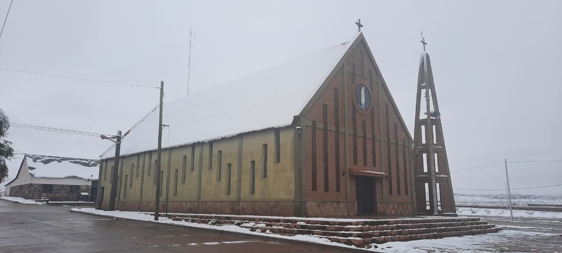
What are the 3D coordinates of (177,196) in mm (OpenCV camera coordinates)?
(-7804, 5230, 28719)

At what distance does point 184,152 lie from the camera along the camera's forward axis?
28.8 metres

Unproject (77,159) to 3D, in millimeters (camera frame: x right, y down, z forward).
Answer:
(-37864, 6099, 71250)

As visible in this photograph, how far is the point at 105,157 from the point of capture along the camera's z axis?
136 feet

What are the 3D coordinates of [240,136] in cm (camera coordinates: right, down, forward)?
(-254, 62, 2394)

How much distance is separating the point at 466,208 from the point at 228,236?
184ft

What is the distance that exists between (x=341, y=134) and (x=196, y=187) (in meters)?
11.1

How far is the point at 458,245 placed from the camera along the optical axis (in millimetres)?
13742

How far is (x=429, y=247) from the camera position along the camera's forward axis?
13.0m

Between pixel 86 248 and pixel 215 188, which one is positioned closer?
pixel 86 248

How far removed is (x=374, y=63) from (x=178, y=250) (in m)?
20.2

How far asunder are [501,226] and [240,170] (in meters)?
16.5

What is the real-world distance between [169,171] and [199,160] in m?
4.42

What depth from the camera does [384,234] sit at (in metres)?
14.8

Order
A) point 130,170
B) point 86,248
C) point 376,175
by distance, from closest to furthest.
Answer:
point 86,248, point 376,175, point 130,170

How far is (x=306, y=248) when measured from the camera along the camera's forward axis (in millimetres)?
12727

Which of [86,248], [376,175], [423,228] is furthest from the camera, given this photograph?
[376,175]

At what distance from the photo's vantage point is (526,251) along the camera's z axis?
12.3 meters

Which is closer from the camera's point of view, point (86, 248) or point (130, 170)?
point (86, 248)

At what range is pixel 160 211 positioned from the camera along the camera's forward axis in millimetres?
30125

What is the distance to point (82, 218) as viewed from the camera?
87.6 feet

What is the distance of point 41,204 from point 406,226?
181 ft

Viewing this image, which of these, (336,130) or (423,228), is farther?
(336,130)
